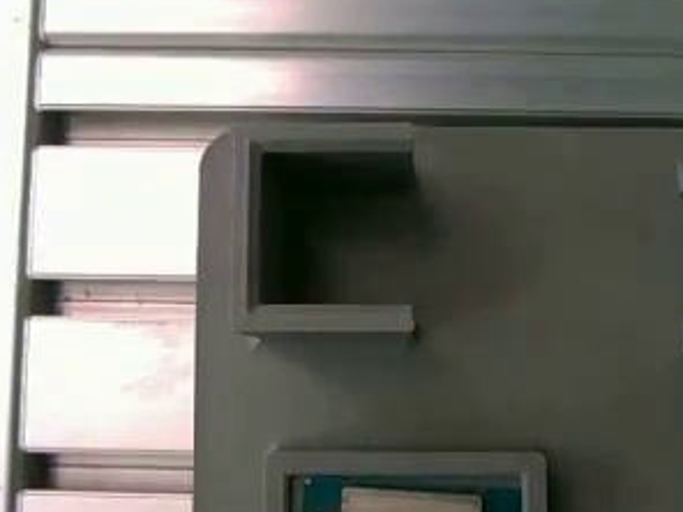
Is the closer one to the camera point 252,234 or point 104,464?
point 252,234

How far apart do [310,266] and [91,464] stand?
6.8 centimetres

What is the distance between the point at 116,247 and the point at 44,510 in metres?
0.062

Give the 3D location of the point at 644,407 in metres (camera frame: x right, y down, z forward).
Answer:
(0.066, 0.033, 0.197)

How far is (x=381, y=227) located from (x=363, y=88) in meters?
0.034

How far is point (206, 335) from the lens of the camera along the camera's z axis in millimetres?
204

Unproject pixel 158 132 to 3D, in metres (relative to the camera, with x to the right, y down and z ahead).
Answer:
(-0.043, -0.029, 0.219)

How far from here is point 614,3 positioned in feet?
0.705

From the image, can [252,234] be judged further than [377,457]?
No

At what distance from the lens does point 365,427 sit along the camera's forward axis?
0.652 feet

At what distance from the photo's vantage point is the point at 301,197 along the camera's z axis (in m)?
0.203

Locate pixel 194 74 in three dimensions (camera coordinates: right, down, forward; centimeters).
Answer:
(-3.4, -4.2, 21.8)

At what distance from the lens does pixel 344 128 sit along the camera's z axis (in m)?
0.170

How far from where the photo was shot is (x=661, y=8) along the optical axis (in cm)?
21.4

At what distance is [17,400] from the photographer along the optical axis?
0.212 metres

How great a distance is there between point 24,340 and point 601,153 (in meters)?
0.138

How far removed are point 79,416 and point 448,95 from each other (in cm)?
11.2

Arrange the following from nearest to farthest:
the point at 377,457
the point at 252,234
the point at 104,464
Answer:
the point at 252,234, the point at 377,457, the point at 104,464

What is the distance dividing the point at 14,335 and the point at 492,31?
131 mm

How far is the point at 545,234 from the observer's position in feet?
0.664

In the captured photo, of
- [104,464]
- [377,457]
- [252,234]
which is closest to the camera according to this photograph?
[252,234]

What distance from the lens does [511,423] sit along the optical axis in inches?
7.78
